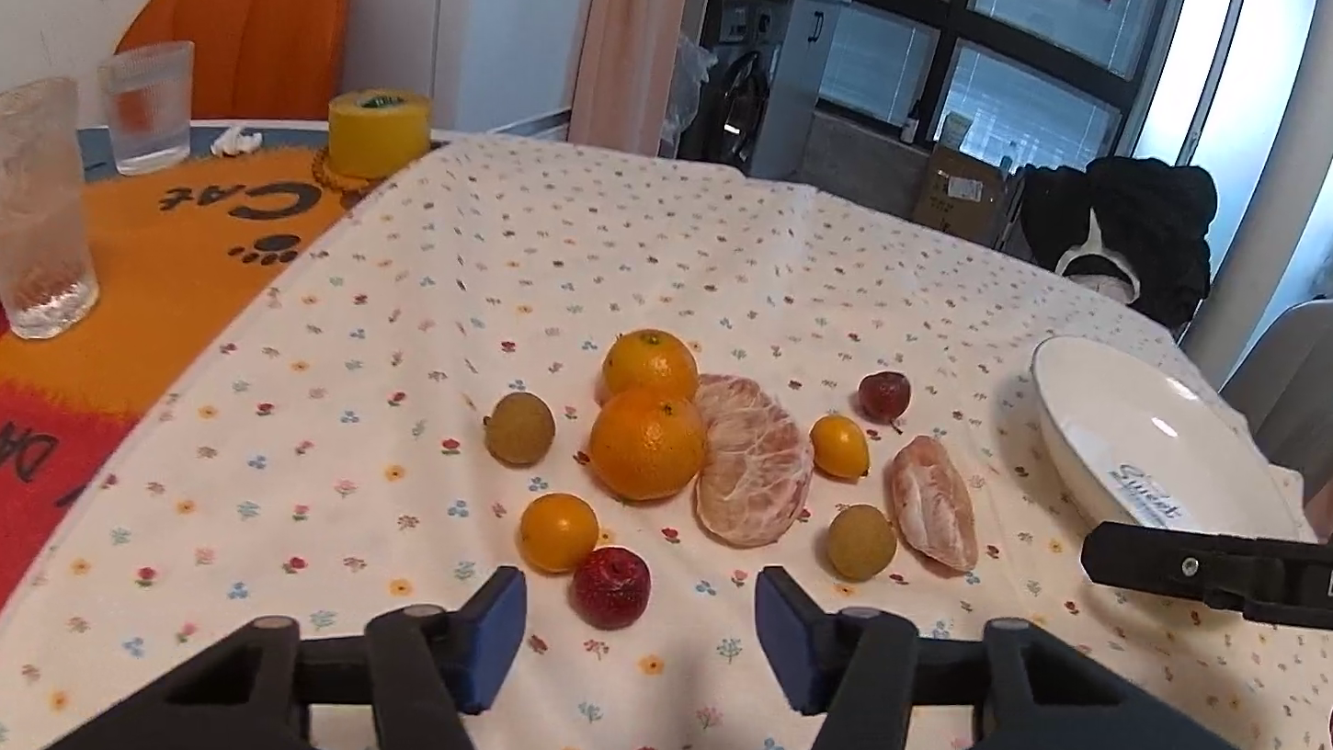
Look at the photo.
> Wider than 5cm? I mean the small red fruit at x=612, y=578.
no
> How wide should I open the fingers to get around the small orange fruit at x=648, y=441, in centimeters?
4.1cm
> which one closer to camera, the white plate at x=1138, y=449 or the small red fruit at x=612, y=578?
the small red fruit
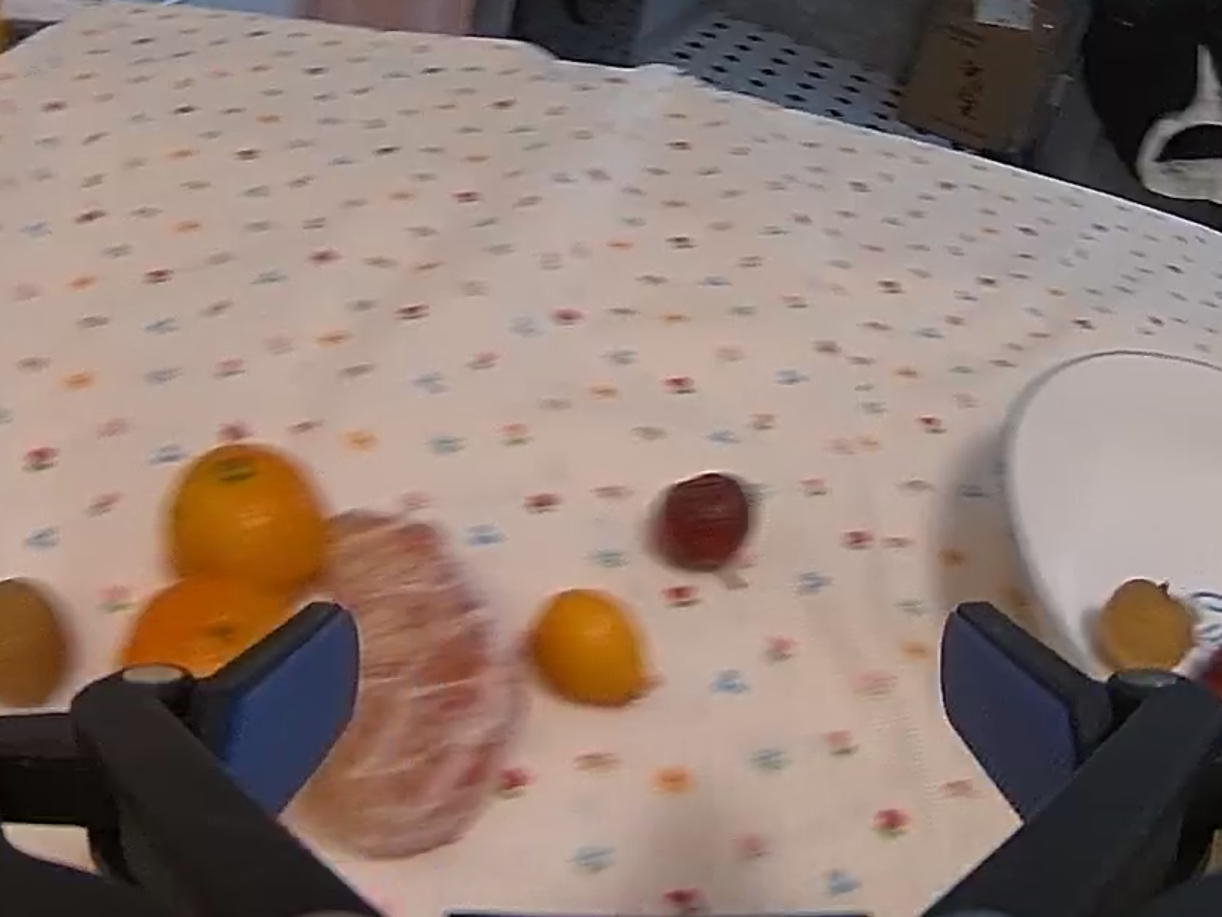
> Wider than 1cm? I mean the dark red fruit at x=703, y=516.
yes
> which one closer to camera, the brown round fruit at x=14, y=641 or the small orange at x=242, y=516?
the brown round fruit
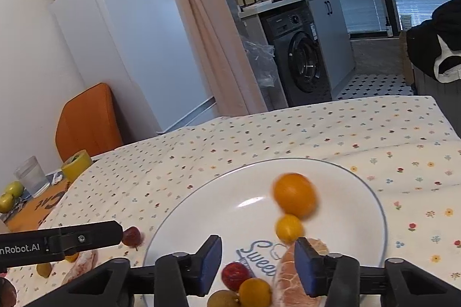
> Wider than 8cm? I mean the orange at x=296, y=197.
no
> which one closer to camera, the red fruit at x=235, y=272 or the orange at x=296, y=197?
the red fruit
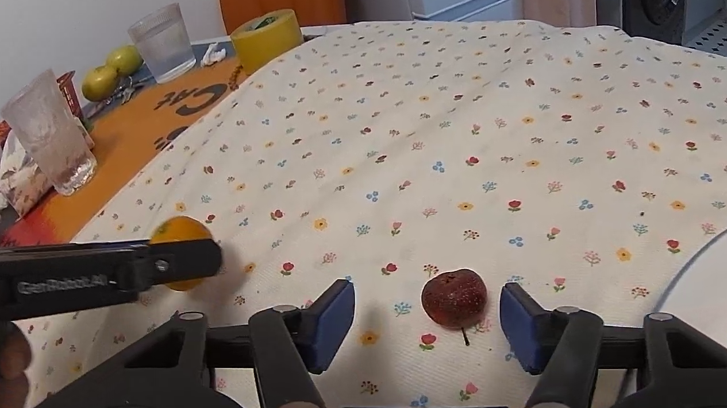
> Wider than 4cm? I mean the small dark red fruit at x=453, y=299.
no
